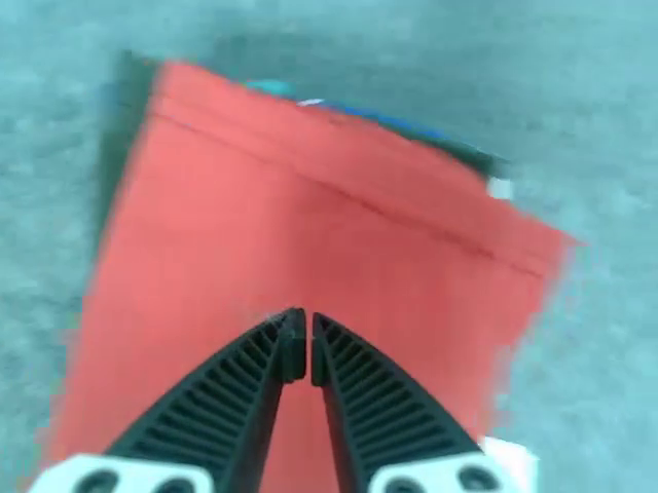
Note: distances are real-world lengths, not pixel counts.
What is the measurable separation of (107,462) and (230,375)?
0.034 m

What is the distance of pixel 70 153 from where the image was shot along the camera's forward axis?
0.209 m

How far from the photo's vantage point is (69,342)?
0.217m

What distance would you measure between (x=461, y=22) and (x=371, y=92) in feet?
0.202

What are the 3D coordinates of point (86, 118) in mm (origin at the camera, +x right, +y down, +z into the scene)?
(-113, -58, 208)

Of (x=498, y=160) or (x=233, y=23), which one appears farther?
(x=498, y=160)

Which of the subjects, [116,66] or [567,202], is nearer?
[116,66]

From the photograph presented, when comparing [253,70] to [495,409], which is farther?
[495,409]

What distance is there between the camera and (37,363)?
0.215 meters

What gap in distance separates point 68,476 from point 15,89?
19.4cm

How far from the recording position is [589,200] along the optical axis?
0.888 feet

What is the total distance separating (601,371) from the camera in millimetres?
286

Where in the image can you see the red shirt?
[309,258]

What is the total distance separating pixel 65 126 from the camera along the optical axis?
8.14 inches

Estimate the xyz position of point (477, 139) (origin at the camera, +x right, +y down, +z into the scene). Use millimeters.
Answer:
(75, -59, 252)

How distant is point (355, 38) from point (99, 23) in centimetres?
11.7

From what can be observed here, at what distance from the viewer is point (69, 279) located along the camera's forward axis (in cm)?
21.4

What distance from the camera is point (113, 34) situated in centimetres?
20.7
